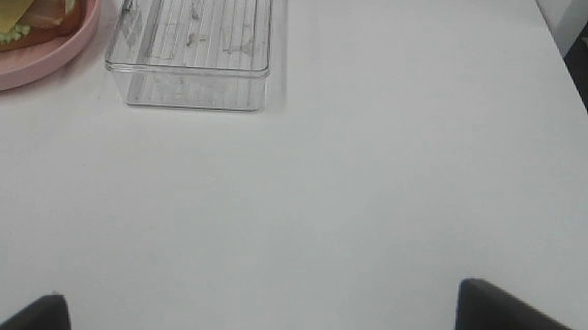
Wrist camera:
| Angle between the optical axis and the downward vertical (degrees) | 38 |
